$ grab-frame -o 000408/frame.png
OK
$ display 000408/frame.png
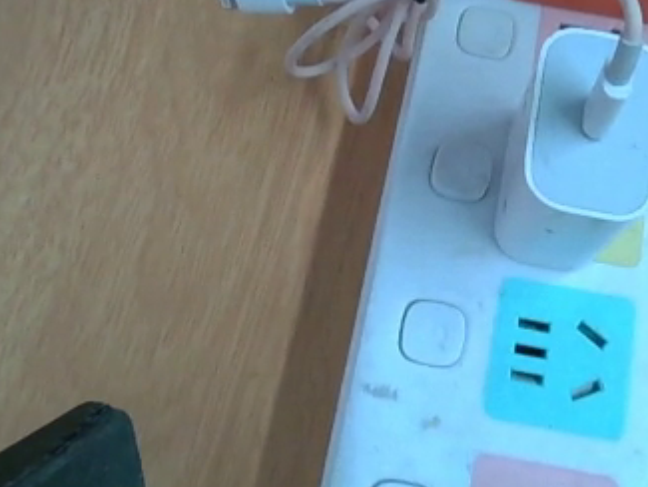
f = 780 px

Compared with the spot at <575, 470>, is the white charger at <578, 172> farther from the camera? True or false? false
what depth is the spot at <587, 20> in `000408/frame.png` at 20.6 centimetres
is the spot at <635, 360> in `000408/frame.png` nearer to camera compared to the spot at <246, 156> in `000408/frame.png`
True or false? true
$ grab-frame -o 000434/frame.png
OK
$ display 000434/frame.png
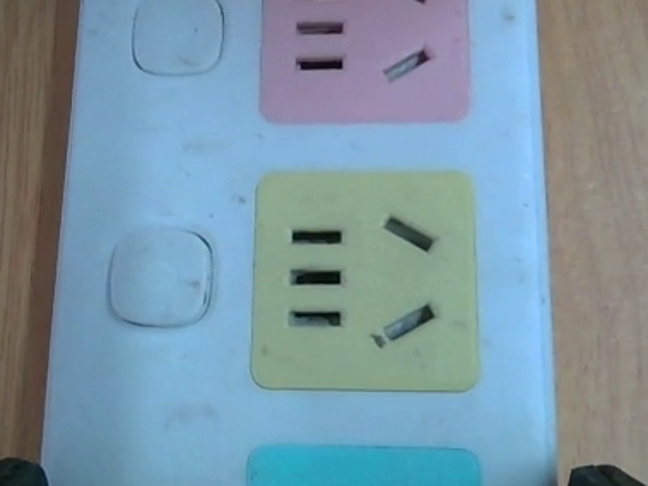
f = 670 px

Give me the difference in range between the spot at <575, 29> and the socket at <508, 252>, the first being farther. 4.1 centimetres
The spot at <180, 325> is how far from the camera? 10.2 centimetres
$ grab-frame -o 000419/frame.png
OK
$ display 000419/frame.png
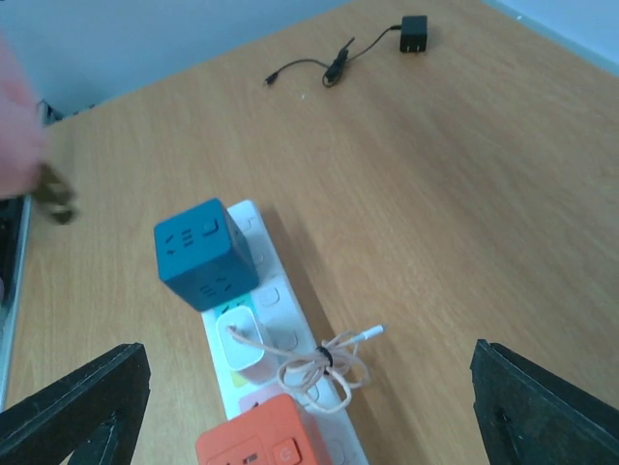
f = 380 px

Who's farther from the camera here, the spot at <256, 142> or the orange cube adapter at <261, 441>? the spot at <256, 142>
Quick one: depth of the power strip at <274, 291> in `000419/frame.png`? 31.6 centimetres
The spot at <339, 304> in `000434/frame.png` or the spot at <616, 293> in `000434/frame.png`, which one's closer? the spot at <339, 304> in `000434/frame.png`
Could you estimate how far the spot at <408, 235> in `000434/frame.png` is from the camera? 10.3 centimetres
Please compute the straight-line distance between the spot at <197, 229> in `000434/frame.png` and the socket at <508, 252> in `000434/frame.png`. 4.8 centimetres
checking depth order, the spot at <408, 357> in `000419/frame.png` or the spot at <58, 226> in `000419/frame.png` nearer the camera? the spot at <408, 357> in `000419/frame.png`
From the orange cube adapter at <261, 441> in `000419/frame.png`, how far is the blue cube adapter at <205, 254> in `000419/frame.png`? 13.2 centimetres
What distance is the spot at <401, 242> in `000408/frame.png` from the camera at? 19.4 centimetres
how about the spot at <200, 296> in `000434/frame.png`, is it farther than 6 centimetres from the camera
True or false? true
